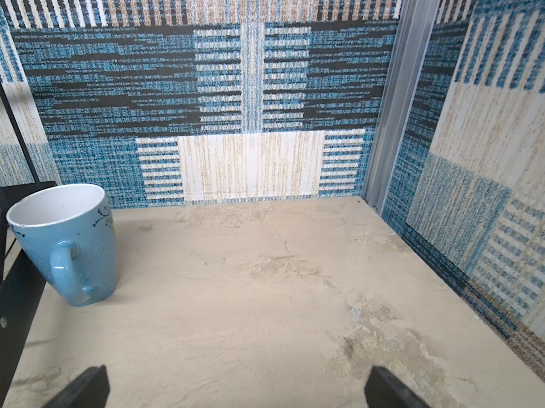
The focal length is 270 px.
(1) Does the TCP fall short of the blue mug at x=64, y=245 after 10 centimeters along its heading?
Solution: Yes
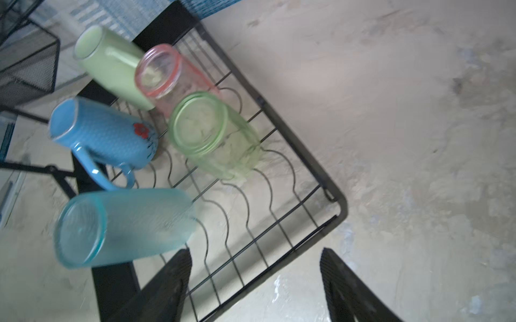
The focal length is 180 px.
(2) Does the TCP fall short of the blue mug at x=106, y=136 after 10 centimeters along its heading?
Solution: Yes
